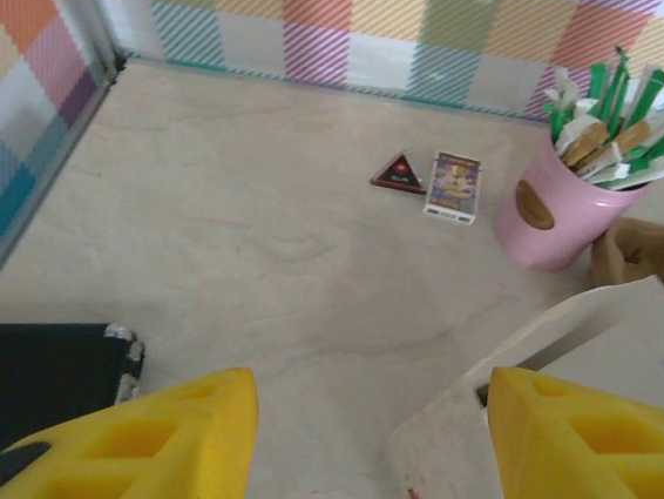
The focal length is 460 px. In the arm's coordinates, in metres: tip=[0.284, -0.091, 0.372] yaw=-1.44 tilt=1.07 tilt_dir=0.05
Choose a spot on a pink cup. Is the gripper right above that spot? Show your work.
Pink cup: at (551, 210)
Where the gripper would land: below the image
Error right in the image ≈ 0.210 m
Error up in the image ≈ 0.234 m
Image right, in the arm's axes = (cos(yaw), sin(yaw)) = (cos(-1.44), sin(-1.44)) = (0.130, -0.991)
Image up, in the arm's axes = (-sin(yaw), cos(yaw)) = (0.991, 0.130)
Move = error right × image right + error up × image up = 0.210 × (0.130, -0.991) + 0.234 × (0.991, 0.130) = (0.259, -0.178) m
New position = tip + move = (0.284, -0.091) + (0.259, -0.178) = (0.543, -0.269) m
Distance to move = √(0.259² + (-0.178)²) = 0.314 m
Lined up (within 0.02 m)? 0.314 ≥ 0.02, so no
